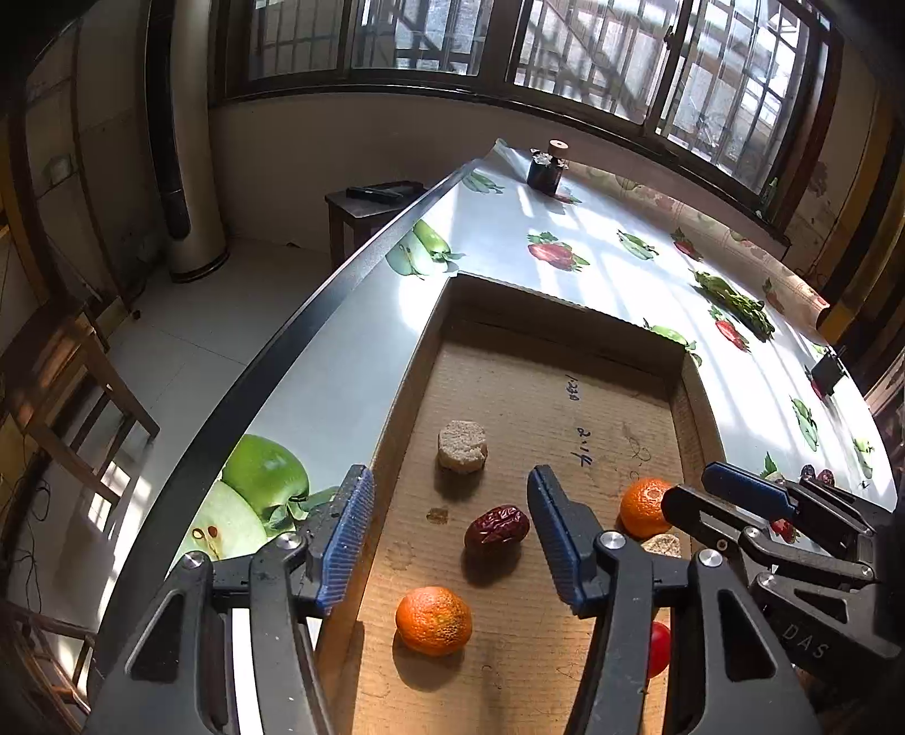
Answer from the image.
Input: In camera depth, does carrying the shallow cardboard box near (557,310) to the tangerine take it farther from the lens or closer to the lens?
Output: closer
Input: Fingers open to 6 cm. Is the beige cake too wide for them? Yes or no?
Output: no
Input: relative to the beige cake, is the tangerine down or up in the photo
Output: down
Input: depth relative to the camera, the shallow cardboard box near (557,310) vs the red date: farther or closer?
Output: farther
Input: In the image, should the shallow cardboard box near (557,310) move up or down to reach the beige cake?
Output: down
